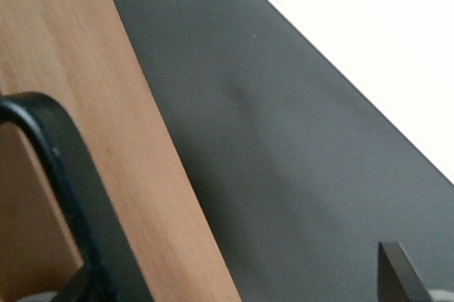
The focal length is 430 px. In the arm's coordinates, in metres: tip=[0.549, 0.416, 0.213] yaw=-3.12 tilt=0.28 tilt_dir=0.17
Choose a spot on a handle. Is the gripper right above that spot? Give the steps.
Handle: at (82, 190)
Going straight down, the gripper lands at: (338, 118)
Error right in the picture ≈ -0.030 m
Error up in the picture ≈ 0.036 m (as if seen from straight overhead; perspective puts the point's pixel below the landing spot)
Picture right, in the arm's axes = (cos(yaw), sin(yaw)) = (cos(-3.12), sin(-3.12)) = (-1.000, -0.022)
Picture up, in the arm's axes = (-sin(yaw), cos(yaw)) = (0.022, -1.000)
Move = error right × picture right + error up × picture up = -0.030 × (-1.000, -0.022) + 0.036 × (0.022, -1.000) = (0.031, -0.035) m
New position = tip + move = (0.549, 0.416) + (0.031, -0.035) = (0.580, 0.381) m
Length of the move = √(0.031² + (-0.035)²) = 0.047 m
Lined up (within 0.02 m)? 0.047 ≥ 0.02, so no
